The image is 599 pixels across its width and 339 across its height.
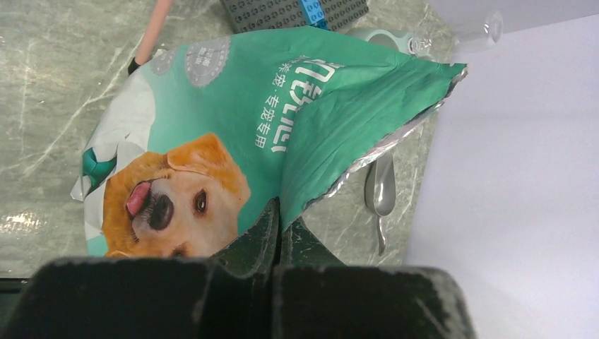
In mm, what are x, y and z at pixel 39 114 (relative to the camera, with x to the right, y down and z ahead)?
(-291, -64, 339)

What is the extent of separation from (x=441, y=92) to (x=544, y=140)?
0.73m

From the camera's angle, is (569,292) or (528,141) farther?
(528,141)

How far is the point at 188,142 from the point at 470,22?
866mm

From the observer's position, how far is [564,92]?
2.180ft

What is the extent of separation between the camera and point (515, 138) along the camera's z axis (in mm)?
717

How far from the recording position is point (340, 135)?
12.4cm

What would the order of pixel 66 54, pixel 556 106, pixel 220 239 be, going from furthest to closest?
pixel 556 106, pixel 66 54, pixel 220 239

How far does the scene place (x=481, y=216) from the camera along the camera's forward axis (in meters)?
0.73

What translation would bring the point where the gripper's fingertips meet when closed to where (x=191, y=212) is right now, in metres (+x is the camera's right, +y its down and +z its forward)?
(-0.056, 0.006, 0.026)

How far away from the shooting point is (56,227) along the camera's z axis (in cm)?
36.0

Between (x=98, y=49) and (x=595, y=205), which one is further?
(x=595, y=205)

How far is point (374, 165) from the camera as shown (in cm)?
66.5

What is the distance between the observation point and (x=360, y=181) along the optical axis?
68.0 cm

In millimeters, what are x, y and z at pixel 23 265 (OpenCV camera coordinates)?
(-316, 107, 346)

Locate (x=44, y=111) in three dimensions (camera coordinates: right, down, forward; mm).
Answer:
(-288, -67, 340)

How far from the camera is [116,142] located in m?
0.22

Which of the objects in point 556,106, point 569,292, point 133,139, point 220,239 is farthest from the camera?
point 556,106

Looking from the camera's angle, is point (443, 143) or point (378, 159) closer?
point (378, 159)

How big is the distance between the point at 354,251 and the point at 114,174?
0.58m

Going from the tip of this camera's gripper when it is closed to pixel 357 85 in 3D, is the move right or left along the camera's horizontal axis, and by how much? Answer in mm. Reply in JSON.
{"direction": "right", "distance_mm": 33}

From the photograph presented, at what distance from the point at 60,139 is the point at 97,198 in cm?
20.1

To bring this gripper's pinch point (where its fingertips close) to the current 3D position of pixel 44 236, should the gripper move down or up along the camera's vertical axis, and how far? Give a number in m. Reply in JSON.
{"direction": "down", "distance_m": 0.059}

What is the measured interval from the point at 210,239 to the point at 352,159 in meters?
0.09

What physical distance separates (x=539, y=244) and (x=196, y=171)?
2.448 feet

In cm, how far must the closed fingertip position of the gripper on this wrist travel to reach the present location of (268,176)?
1.7

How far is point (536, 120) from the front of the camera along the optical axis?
2.269 ft
